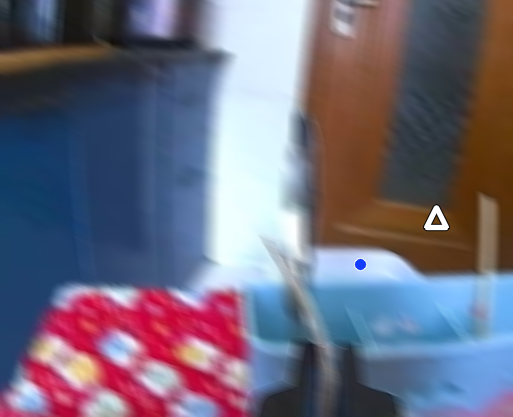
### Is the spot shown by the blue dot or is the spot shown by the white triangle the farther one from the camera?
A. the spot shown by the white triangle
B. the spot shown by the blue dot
A

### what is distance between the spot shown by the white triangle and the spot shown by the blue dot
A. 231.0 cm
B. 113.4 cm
B

